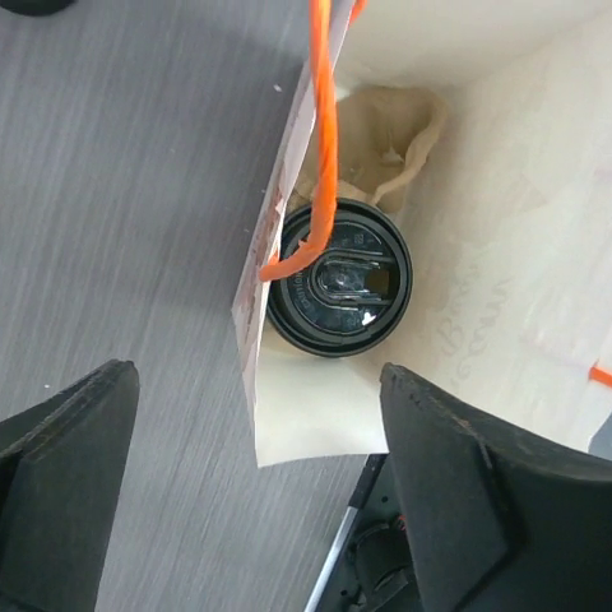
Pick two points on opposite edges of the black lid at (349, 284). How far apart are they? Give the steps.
Actual span ≈ 8.5 cm
Edges: (300, 347), (395, 227)
Apparent span = √((395 - 300)² + (347 - 227)²) = 153 px
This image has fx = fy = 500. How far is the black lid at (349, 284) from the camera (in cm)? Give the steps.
Depth = focal length × actual span / apparent span = 500 × 8.5 / 153 = 27.8 cm
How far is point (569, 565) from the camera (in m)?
0.06
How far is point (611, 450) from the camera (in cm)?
48.2
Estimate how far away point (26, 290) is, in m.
0.40
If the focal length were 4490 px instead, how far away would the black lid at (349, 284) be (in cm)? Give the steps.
Depth = focal length × actual span / apparent span = 4490 × 8.5 / 153 = 249.4 cm
